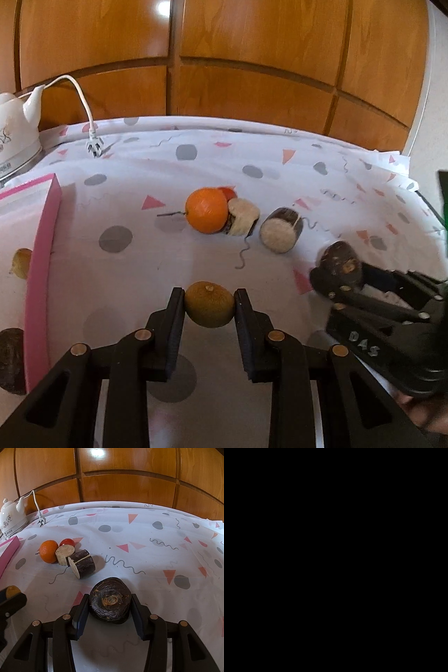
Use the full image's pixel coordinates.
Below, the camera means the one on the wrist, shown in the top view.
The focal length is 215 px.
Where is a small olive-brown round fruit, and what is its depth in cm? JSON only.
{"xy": [209, 304], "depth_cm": 10.5}
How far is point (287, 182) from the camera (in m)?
0.292
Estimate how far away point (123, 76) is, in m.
0.321
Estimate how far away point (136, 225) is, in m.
0.193
